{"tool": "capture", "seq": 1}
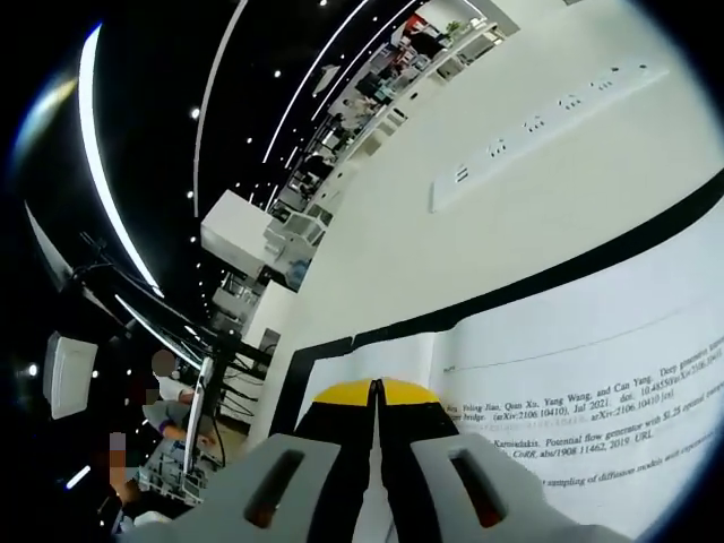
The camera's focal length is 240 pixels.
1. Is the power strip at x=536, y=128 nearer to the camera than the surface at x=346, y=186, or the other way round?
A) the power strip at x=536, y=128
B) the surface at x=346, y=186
A)
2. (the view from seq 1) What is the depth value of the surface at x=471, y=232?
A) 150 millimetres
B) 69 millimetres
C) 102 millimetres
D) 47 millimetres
A)
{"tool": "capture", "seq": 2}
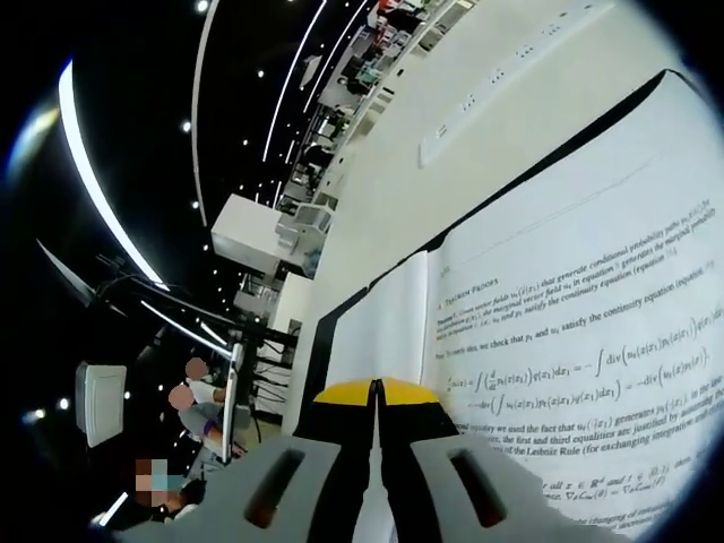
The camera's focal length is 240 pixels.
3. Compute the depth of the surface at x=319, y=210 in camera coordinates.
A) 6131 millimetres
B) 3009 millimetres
B)
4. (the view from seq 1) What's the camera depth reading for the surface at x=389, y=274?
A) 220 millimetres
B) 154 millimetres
A)
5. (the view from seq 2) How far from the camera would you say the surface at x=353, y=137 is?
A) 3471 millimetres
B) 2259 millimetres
B)
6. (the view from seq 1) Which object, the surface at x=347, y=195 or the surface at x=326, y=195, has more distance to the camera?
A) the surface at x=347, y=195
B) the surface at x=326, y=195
B)
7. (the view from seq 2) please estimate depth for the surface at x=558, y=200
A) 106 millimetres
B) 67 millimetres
B)
